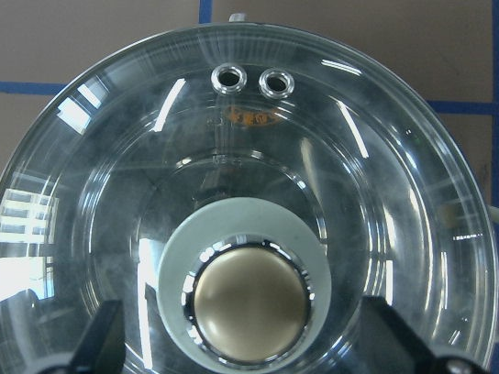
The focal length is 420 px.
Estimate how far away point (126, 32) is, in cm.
34.5
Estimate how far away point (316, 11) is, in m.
0.345
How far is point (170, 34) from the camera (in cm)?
20.7
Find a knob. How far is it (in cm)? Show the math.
Location: (251, 300)
Edge pixels: (202, 267), (296, 341)
Size in the image = sqrt((296 - 202)^2 + (341 - 267)^2) = 120 px
Actual size: about 3.9 cm
Depth = focal length * actual size / size in the image = 420 * 3.9 / 120 = 13.7 cm
